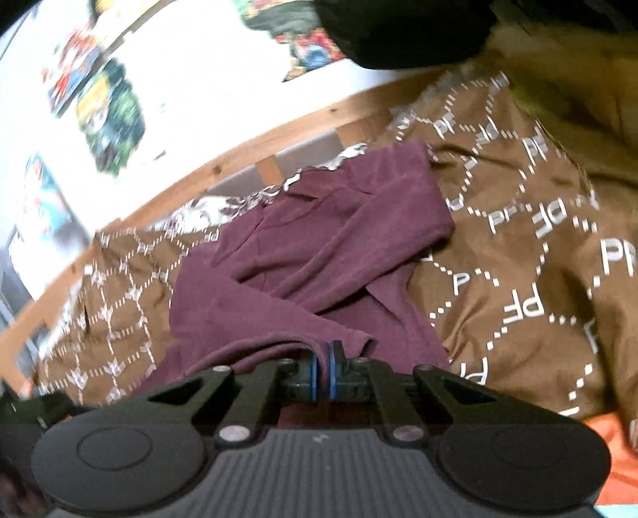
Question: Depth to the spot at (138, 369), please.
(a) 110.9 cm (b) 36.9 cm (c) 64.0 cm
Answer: b

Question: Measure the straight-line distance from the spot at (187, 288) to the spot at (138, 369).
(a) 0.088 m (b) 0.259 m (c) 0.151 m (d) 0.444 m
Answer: c

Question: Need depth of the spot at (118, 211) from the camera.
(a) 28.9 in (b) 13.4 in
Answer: a

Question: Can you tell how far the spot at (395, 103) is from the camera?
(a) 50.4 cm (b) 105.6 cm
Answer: a

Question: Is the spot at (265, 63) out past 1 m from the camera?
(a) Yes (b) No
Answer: b

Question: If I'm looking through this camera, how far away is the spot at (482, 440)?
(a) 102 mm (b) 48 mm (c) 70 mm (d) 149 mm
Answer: b

